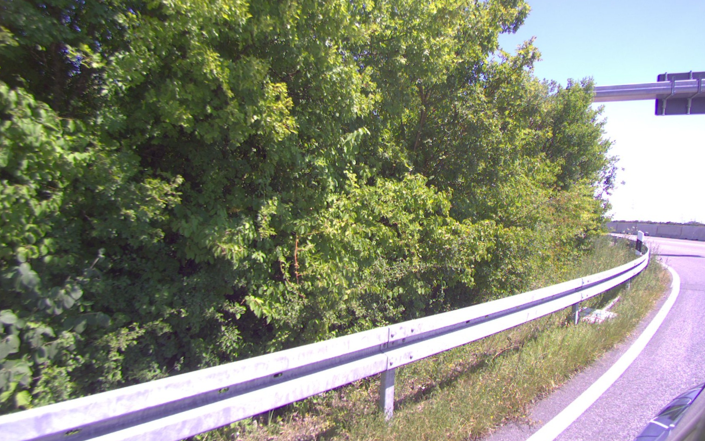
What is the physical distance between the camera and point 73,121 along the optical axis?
7.68 feet

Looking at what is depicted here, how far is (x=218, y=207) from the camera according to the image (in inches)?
125

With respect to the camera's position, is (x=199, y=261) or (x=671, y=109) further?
(x=671, y=109)

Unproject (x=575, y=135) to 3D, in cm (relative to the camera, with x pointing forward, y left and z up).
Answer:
(1364, -737, 270)

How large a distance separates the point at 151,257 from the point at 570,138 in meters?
14.3

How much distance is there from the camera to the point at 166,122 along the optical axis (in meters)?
2.85

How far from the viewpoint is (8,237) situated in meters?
2.24

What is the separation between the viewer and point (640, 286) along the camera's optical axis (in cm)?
860

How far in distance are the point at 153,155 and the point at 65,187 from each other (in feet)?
4.64

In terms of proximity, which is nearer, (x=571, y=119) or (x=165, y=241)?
(x=165, y=241)

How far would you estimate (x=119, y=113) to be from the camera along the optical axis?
2.69m

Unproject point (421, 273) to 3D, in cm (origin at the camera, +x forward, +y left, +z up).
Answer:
(495, -84, -62)

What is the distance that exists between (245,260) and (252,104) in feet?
3.87

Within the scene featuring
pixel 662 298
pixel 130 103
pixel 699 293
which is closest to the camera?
pixel 130 103

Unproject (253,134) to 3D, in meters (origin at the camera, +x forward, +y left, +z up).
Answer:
(3.18, 0.79, 0.66)

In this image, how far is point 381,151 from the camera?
5.17 metres

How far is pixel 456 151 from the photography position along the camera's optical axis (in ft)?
20.5

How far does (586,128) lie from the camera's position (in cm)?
1352

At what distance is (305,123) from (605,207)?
44.3 ft

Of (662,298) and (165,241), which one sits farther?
(662,298)

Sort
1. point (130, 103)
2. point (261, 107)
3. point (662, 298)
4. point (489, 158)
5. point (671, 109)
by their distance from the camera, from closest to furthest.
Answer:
point (130, 103) → point (261, 107) → point (489, 158) → point (662, 298) → point (671, 109)

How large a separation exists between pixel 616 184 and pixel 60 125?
18060 mm

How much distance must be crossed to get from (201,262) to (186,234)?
214cm
